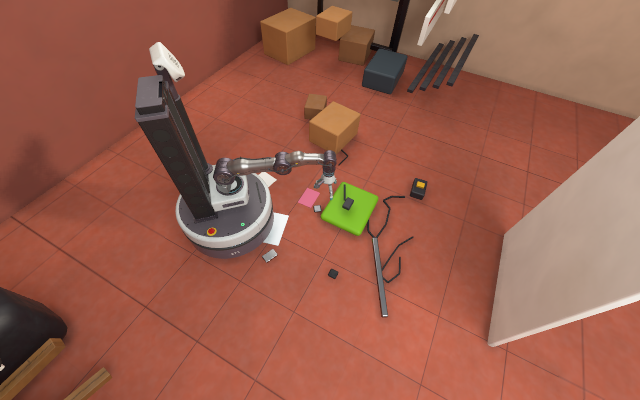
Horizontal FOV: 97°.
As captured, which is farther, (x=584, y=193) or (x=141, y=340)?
(x=141, y=340)

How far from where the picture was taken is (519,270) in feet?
4.66

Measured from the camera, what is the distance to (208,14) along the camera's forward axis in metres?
2.42

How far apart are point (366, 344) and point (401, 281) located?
0.39 m

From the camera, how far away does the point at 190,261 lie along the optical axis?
5.298 feet

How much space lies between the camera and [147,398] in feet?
4.06

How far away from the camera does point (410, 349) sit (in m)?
1.39

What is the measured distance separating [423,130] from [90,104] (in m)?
2.43

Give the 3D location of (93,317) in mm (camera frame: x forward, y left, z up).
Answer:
(1422, 1134, -589)

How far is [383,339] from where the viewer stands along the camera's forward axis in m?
1.41

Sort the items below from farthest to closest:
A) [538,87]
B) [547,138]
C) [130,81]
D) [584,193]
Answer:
[538,87]
[547,138]
[130,81]
[584,193]

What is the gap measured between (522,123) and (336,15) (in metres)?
1.88

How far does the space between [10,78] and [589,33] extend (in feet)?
13.04

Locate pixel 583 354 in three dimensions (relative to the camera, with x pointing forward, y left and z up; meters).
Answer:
(1.408, -1.306, -0.766)

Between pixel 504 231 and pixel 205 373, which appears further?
pixel 504 231

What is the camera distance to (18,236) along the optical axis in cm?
166.5

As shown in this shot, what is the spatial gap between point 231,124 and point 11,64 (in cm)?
122.2

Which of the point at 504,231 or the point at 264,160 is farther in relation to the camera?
the point at 504,231

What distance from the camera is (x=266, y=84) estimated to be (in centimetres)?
266.9

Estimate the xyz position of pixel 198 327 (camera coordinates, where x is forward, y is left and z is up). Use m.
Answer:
(1.414, 0.605, -0.635)

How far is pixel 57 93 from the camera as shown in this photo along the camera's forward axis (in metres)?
1.70

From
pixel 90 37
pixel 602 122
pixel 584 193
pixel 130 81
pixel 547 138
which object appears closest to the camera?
pixel 584 193

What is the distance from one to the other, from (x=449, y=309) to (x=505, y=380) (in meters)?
0.37
